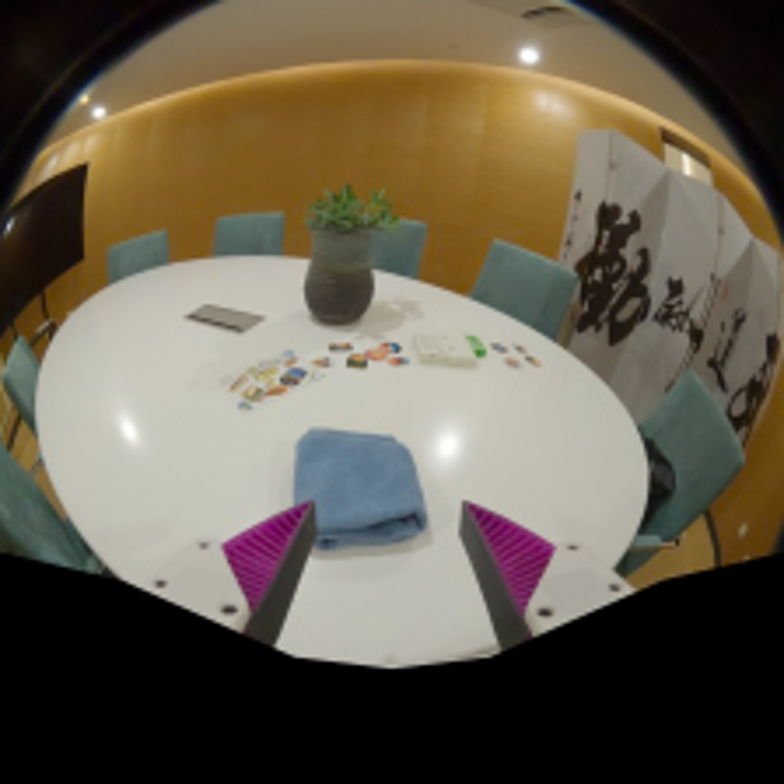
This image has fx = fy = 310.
Where along the depth axis is the towel, counting from the camera? Use a full sentence. -> Relative to the camera, the towel sits at a depth of 39.3 cm.
Estimate the towel's real width, not how big it looks in the image. Use a full sentence. -> To fit around the towel, the fingers should spread 16.7 cm.
Give me the depth of the potted plant. Tell me briefly. -> The depth of the potted plant is 76.3 cm.
How much distance lies between the towel at pixel <365, 488> and the potted plant at pixel <337, 285>, point to point? Use a full sentence. -> The distance from the towel at pixel <365, 488> to the potted plant at pixel <337, 285> is 56.0 cm.
